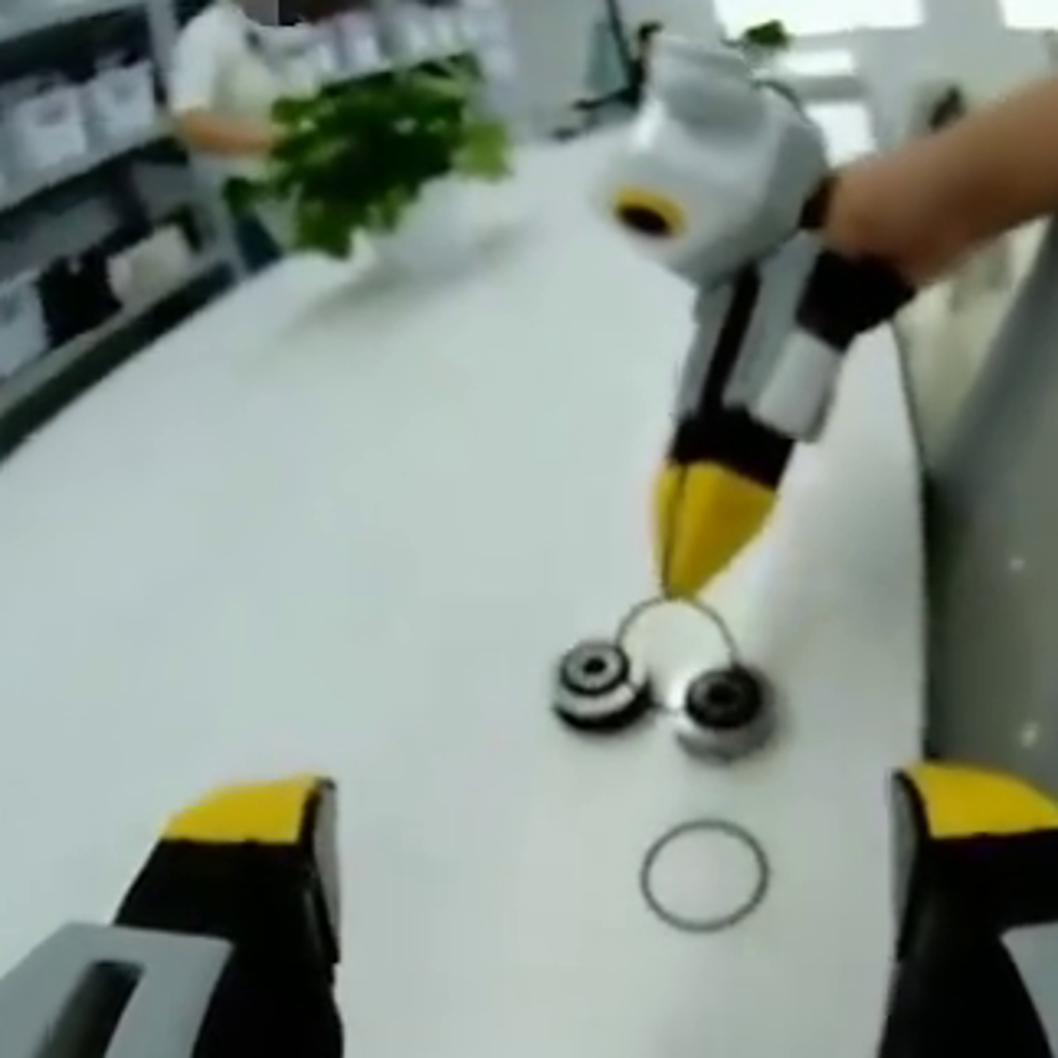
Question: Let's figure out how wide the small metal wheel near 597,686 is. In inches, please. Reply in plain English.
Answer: About 1.5 inches across.

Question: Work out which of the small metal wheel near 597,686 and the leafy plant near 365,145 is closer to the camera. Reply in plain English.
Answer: The small metal wheel is the nearer one.

